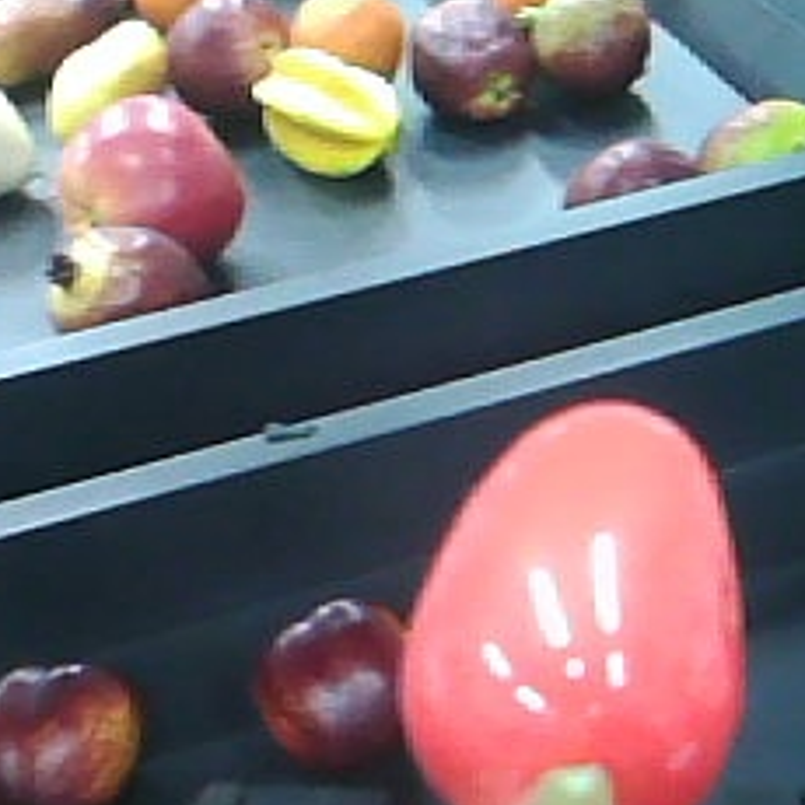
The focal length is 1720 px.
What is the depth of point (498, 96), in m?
1.070
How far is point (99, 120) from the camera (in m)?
0.929
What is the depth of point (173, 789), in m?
0.652
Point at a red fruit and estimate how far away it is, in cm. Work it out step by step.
Position in the image: (579, 617)
Opposite edges: (411, 624), (740, 611)
Apparent size = sqrt((740 - 411)**2 + (624 - 611)**2) = 329 px
Physical size ~ 2.9 cm
Distance from the camera = focal length * physical size / apparent size = 1720 * 2.9 / 329 = 15.2 cm
